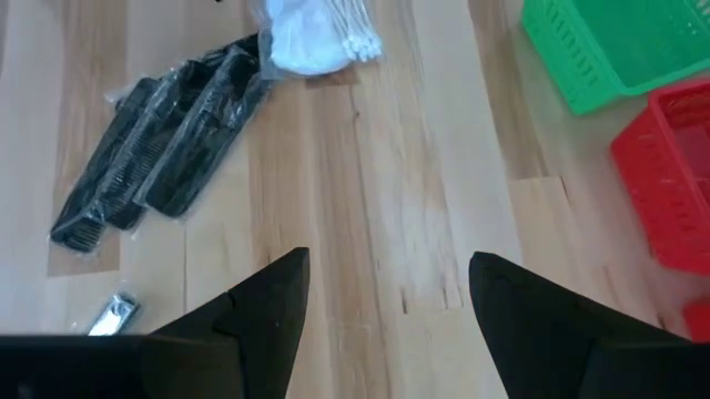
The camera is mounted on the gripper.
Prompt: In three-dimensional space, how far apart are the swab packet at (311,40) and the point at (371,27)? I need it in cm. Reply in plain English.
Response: My estimate is 4.4 cm.

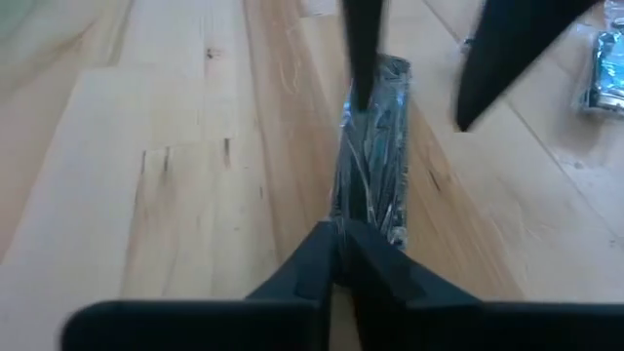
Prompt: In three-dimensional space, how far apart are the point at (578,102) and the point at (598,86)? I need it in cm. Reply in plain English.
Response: My estimate is 1.4 cm.

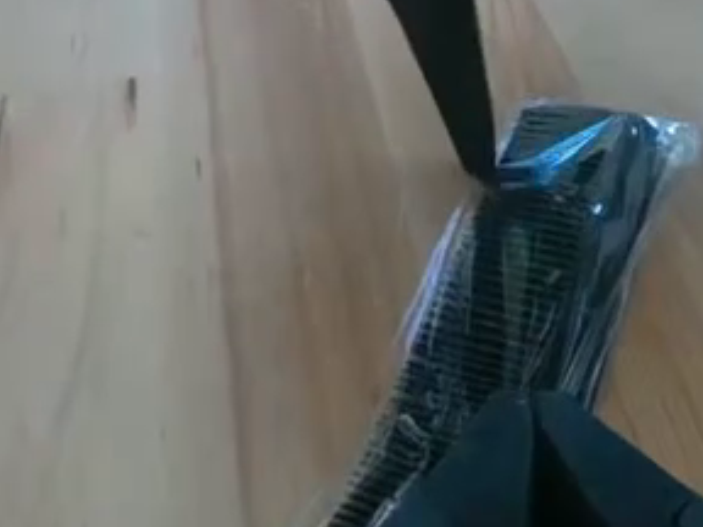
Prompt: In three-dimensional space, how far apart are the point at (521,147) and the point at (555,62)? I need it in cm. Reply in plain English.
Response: My estimate is 2.2 cm.

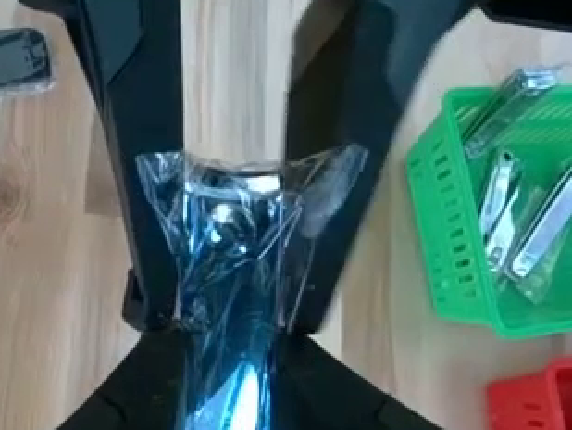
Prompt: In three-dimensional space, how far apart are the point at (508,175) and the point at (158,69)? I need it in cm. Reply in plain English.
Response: My estimate is 30.6 cm.

